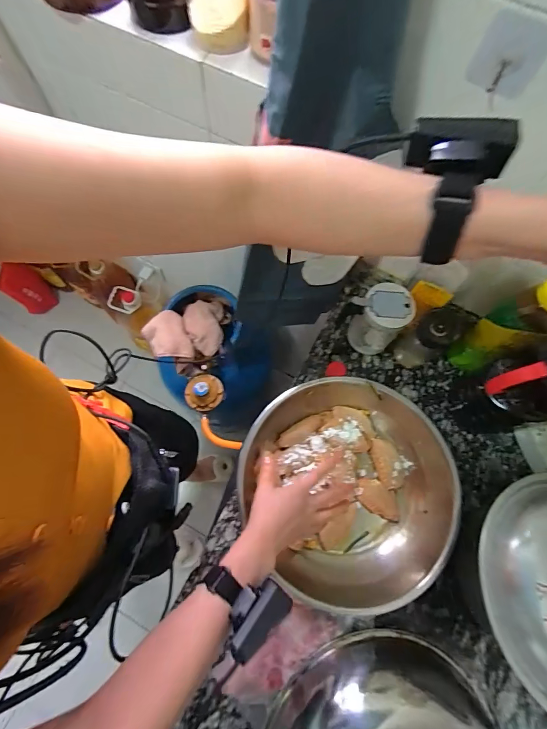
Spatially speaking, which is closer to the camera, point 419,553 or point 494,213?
point 494,213

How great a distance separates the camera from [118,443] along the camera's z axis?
1.463 feet

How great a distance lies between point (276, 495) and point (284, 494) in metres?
0.011

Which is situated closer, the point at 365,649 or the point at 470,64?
the point at 470,64

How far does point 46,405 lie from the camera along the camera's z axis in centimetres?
25.3

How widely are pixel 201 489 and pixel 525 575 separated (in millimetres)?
1142

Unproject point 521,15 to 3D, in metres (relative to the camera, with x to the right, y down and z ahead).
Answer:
(0.208, -0.293, 0.294)

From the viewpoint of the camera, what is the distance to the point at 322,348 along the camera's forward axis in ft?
2.117

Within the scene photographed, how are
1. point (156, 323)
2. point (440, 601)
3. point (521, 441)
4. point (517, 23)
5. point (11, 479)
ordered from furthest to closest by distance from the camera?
1. point (156, 323)
2. point (521, 441)
3. point (440, 601)
4. point (517, 23)
5. point (11, 479)

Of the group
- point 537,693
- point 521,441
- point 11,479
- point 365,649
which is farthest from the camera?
point 521,441

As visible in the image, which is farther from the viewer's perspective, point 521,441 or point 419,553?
point 521,441

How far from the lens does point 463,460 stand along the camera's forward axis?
59.7cm

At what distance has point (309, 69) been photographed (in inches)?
12.75

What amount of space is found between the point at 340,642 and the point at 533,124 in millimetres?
663

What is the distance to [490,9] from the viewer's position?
0.977 feet

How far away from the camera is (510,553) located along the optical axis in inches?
17.77

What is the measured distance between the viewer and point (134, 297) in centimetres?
119.6

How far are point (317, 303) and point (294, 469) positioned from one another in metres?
0.333

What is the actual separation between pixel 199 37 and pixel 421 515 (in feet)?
2.466

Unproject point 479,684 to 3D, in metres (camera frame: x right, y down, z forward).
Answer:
(0.285, 0.442, 0.483)

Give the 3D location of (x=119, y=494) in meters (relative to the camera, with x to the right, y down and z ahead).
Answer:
(-0.182, 0.154, 0.412)

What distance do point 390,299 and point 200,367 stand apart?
17.61 inches

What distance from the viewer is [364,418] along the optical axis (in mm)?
589
